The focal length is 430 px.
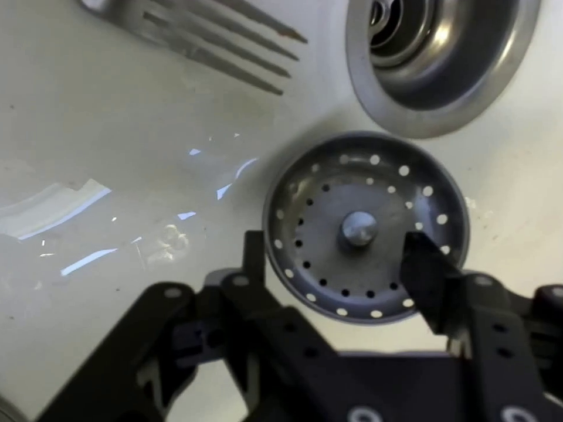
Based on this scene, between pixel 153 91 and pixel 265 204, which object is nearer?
pixel 153 91

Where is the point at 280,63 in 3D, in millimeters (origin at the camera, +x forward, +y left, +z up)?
(172, 1, 59)

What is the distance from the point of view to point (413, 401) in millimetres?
84

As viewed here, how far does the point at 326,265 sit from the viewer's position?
0.196 metres

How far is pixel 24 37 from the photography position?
0.131 m

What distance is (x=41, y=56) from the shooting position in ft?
0.443

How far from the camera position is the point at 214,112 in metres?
0.169

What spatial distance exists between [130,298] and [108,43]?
0.350ft

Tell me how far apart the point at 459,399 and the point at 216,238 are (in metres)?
0.129

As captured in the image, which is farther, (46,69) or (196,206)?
(196,206)

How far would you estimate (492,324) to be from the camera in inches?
3.91

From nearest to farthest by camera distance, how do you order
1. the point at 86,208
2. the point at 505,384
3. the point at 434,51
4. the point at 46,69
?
the point at 505,384 → the point at 46,69 → the point at 86,208 → the point at 434,51

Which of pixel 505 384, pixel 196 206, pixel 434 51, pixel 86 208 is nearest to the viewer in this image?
pixel 505 384

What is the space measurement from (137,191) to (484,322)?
5.06 inches

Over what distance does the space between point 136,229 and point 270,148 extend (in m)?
0.066

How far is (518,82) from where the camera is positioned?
23.6 centimetres

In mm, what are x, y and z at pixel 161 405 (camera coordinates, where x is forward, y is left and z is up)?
(97, 27, -45)

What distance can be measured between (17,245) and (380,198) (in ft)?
0.496

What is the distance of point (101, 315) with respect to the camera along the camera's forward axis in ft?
0.608

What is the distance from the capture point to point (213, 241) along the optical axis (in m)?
0.195

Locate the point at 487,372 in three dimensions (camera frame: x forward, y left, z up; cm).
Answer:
(8.2, -3.8, -3.0)

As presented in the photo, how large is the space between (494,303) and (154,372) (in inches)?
3.37

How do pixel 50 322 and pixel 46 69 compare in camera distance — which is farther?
pixel 50 322
